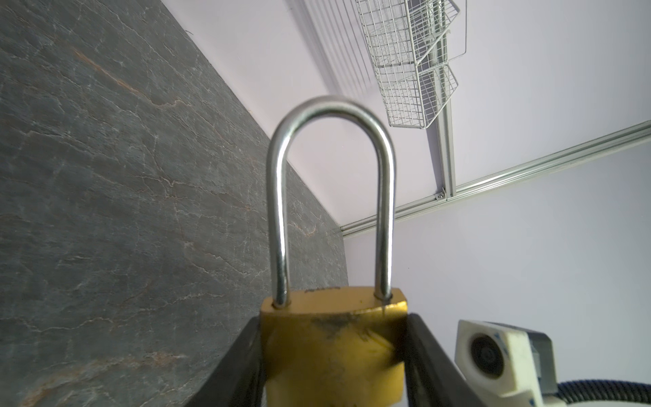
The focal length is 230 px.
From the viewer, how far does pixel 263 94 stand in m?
0.481

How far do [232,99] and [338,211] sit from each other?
18.85 inches

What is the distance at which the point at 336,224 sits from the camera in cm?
80.8

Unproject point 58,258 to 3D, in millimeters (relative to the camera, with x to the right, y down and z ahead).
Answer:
(-192, 38, 161)

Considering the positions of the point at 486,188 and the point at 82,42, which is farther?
the point at 486,188

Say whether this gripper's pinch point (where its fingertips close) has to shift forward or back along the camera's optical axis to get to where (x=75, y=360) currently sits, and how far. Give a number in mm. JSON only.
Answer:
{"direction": "forward", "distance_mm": 60}

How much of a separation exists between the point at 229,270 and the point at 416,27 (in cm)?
48.1

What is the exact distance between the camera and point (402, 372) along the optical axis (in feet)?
0.286

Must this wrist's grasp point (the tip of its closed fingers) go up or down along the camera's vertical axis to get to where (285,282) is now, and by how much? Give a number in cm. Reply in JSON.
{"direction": "up", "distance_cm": 2.2}

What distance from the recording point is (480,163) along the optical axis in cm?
69.2

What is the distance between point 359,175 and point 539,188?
1.784 ft

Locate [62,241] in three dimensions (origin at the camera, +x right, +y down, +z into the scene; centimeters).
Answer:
(-19.4, 2.8, 16.6)

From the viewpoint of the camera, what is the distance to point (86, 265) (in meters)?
0.174

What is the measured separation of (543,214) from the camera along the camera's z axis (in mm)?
651

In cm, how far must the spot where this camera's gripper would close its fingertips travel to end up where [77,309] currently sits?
19.2

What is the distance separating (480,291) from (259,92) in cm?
72.5

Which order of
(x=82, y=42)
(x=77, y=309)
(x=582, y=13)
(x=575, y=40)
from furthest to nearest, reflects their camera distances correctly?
(x=575, y=40) > (x=582, y=13) > (x=82, y=42) > (x=77, y=309)

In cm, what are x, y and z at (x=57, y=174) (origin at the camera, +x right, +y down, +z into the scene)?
(-20.9, -1.9, 17.5)

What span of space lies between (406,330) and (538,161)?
2.885ft

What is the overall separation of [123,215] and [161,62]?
0.692ft

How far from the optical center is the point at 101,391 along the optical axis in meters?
0.161

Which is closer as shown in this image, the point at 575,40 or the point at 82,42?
the point at 82,42

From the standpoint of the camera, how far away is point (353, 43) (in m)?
0.440

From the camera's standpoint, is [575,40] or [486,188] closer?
[575,40]

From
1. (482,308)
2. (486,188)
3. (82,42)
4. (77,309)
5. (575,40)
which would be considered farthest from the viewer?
(486,188)

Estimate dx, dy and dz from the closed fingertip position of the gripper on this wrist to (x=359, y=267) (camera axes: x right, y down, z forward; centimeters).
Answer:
(10.2, 15.9, 67.7)

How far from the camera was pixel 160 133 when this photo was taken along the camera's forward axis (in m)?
0.269
